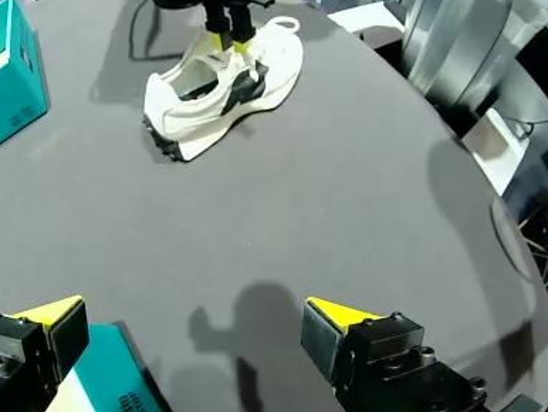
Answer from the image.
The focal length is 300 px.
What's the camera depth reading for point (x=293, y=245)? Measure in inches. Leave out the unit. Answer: 14.6
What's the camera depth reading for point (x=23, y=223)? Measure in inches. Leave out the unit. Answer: 13.0
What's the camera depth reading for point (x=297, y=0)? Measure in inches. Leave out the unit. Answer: 22.9
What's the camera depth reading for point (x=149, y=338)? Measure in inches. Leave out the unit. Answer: 12.1
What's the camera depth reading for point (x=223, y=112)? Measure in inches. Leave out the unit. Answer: 15.0
